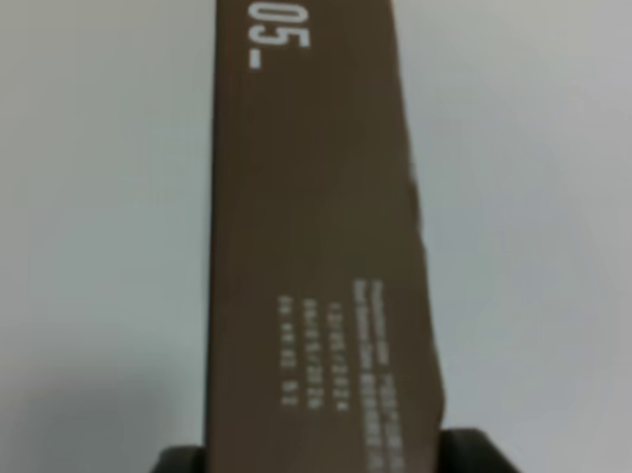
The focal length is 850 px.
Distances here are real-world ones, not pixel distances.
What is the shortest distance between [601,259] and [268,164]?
0.702 feet

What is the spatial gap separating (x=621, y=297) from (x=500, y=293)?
42 millimetres

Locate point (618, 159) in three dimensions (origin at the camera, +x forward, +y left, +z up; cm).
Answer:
(33.0, -11.4, 2.9)

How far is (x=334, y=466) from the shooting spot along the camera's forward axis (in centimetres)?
10.0

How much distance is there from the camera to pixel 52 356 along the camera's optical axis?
0.271 meters

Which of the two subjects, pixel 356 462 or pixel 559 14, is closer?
pixel 356 462

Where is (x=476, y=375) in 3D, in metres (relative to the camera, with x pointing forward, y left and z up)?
(0.278, -0.052, -0.045)

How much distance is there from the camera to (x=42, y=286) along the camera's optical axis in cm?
28.5

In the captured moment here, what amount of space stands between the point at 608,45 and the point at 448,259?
0.129 metres

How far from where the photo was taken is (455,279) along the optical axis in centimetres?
29.7

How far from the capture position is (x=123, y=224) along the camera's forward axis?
0.987ft

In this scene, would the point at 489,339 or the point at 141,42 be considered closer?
the point at 489,339

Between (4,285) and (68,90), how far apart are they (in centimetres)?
8.7

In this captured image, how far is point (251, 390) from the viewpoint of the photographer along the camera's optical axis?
0.340ft

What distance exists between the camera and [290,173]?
0.120m

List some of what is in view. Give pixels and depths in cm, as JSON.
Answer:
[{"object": "brown box", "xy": [313, 292], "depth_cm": 11.1}]

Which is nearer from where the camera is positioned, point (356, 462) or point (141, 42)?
point (356, 462)

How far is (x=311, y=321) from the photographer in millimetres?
109
